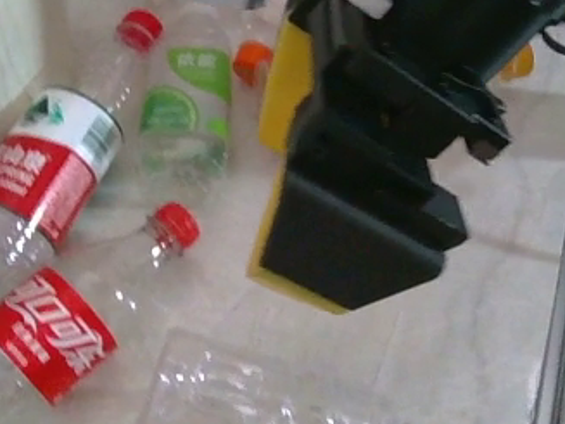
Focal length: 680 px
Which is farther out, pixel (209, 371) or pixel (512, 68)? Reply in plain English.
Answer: Pixel (512, 68) is further.
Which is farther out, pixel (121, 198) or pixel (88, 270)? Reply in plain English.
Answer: Pixel (121, 198) is further.
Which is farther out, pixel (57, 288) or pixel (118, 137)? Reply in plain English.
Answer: Pixel (118, 137) is further.
